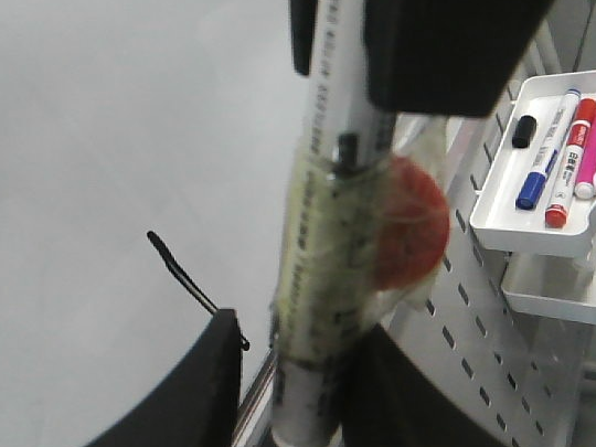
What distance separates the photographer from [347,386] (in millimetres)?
105

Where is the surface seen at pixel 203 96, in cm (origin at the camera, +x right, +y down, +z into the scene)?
(-4.1, -5.6, 23.5)

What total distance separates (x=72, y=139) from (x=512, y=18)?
0.161 meters

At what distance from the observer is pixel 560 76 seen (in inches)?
20.84

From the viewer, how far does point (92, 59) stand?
0.197 metres

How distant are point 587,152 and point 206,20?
361 mm

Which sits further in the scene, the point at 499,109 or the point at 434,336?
the point at 499,109

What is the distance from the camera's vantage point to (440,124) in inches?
4.02

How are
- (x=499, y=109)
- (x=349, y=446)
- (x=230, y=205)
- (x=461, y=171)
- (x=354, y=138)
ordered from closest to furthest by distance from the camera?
(x=354, y=138) → (x=349, y=446) → (x=230, y=205) → (x=461, y=171) → (x=499, y=109)

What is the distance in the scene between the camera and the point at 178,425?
7.3cm

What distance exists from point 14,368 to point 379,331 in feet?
0.439

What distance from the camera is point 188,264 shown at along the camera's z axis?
0.755 feet

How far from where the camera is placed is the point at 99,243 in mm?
201

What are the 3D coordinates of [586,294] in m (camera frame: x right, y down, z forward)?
(0.240, 0.058, 0.464)

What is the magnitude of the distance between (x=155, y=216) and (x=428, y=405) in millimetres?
160

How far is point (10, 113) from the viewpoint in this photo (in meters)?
0.177

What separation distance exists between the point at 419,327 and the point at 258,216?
18.0 cm

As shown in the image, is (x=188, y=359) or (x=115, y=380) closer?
(x=188, y=359)

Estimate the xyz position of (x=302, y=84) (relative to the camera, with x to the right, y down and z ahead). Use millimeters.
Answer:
(3, -74, 285)

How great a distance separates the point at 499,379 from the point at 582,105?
25.9 cm

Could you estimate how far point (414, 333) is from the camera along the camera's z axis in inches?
15.01

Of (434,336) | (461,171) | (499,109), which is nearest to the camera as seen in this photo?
(434,336)

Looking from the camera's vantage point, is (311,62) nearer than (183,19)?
Yes
